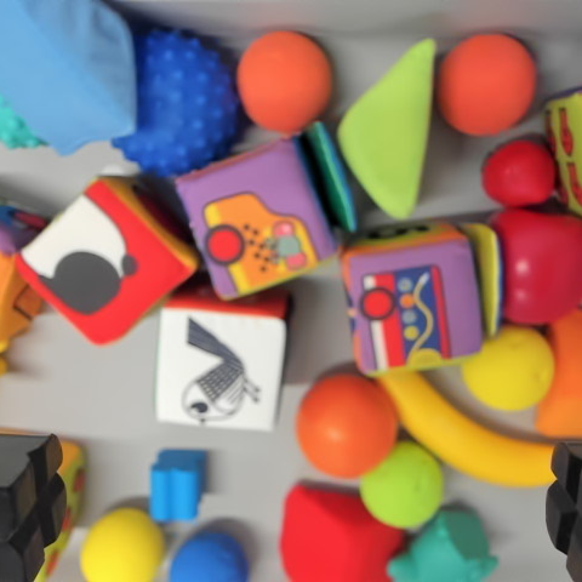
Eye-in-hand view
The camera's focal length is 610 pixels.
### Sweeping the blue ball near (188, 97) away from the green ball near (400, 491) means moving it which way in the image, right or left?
left

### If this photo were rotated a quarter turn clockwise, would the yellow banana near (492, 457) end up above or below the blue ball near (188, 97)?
below

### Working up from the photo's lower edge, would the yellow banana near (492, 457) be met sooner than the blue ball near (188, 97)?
yes

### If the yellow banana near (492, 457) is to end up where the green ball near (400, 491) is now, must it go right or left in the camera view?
left

